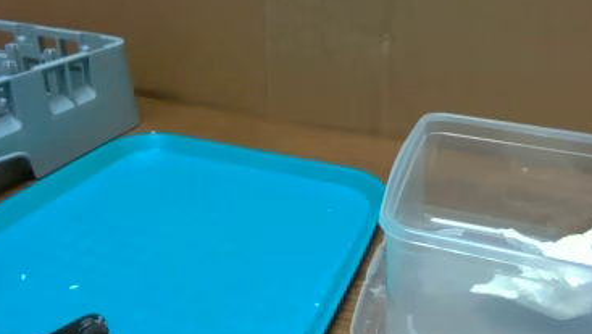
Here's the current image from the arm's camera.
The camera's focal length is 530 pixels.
Point x=273, y=128 sits 660 mm from the camera.
Given point x=37, y=139 and point x=533, y=205, the farther one from the lens is point x=37, y=139.
Of point x=476, y=147 and point x=333, y=20, the more distant from the viewpoint is point x=333, y=20.
The distance between the lens and point x=554, y=160 is 403 mm.
Point x=531, y=73 sits 540 mm from the camera.
The vector from point x=533, y=205 to point x=476, y=147 has a length of 74 mm.
